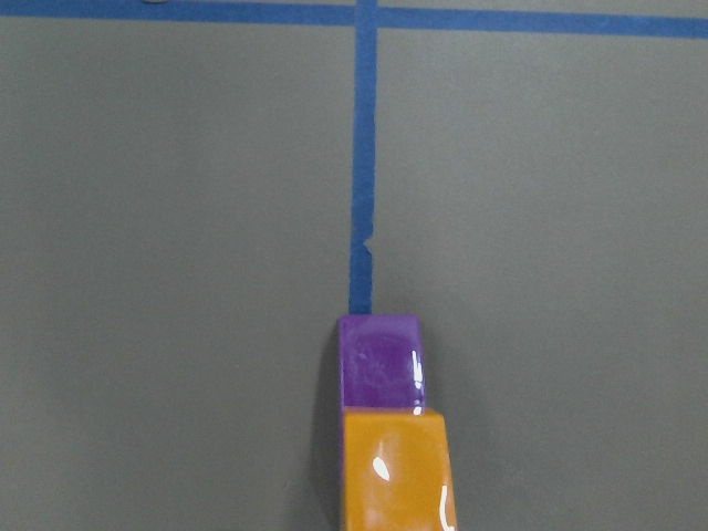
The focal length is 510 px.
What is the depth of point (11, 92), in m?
0.22
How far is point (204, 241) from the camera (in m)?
0.22
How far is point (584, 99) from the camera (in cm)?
23.0
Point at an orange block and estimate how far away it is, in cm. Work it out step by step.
Location: (396, 458)
Endpoints: (344, 469), (450, 469)
Size in the image = 450 - 344 = 106 px
True size ≈ 3.1 cm
Distance = focal length · true size / size in the image = 510 · 3.1 / 106 = 14.9 cm
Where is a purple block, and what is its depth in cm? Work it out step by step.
Location: (379, 345)
Endpoints: (341, 361), (422, 361)
Size in the image = 422 - 341 = 81 px
True size ≈ 2.9 cm
Distance = focal length · true size / size in the image = 510 · 2.9 / 81 = 18.3 cm
